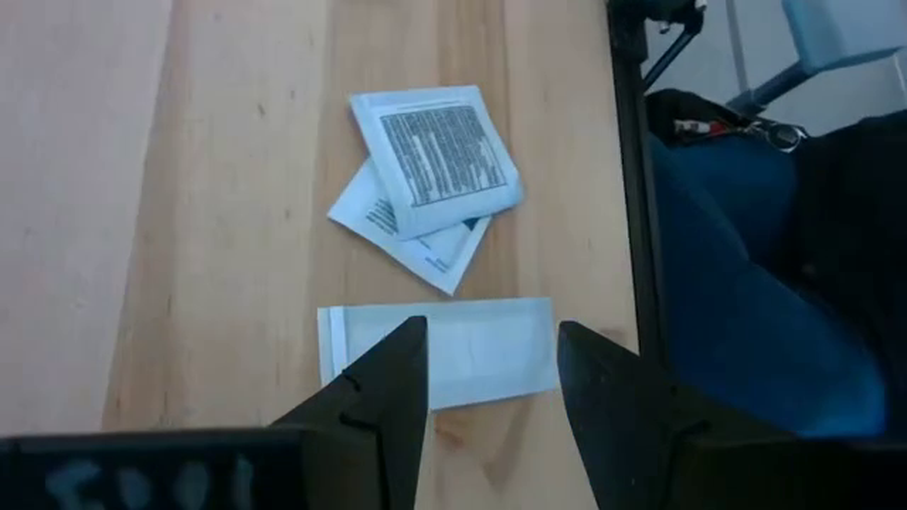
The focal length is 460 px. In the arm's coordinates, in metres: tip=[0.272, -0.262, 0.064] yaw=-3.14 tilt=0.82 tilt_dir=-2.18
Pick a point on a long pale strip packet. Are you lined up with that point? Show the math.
Long pale strip packet: at (441, 349)
Spot straight below the gripper: (407, 355)
Gap right in the image ~ 0.011 m
Gap up in the image ~ 0.003 m
Image right, in the arm's axes = (cos(yaw), sin(yaw)) = (cos(-3.14), sin(-3.14)) = (-1.000, -0.002)
Image up, in the arm's axes = (-sin(yaw), cos(yaw)) = (0.002, -1.000)
Move = gap right * image right + gap up * image up = 0.011 * (-1.000, -0.002) + 0.003 * (0.002, -1.000) = (-0.011, -0.003) m
Goal = tip + move = (0.272, -0.262) + (-0.011, -0.003) = (0.261, -0.265) m
Distance to move = sqrt((-0.011)**2 + (-0.003)**2) = 0.011 m
Lined up (within 0.02 m)? 0.011 < 0.02, so yes
